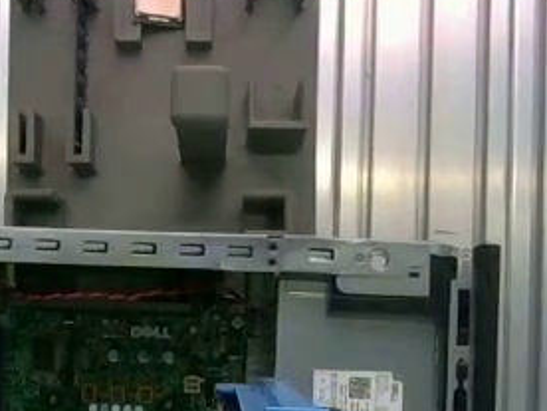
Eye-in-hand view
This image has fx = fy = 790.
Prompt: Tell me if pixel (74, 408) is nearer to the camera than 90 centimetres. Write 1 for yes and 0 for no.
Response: 1

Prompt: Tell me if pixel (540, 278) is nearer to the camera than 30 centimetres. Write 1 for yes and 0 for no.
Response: 0

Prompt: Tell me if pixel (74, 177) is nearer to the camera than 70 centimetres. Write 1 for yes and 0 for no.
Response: 1

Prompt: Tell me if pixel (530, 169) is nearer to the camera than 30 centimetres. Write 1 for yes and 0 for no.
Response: 0

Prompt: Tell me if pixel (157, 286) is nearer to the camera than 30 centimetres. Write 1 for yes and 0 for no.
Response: 0

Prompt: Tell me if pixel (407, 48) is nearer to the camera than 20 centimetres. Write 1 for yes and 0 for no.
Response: 0

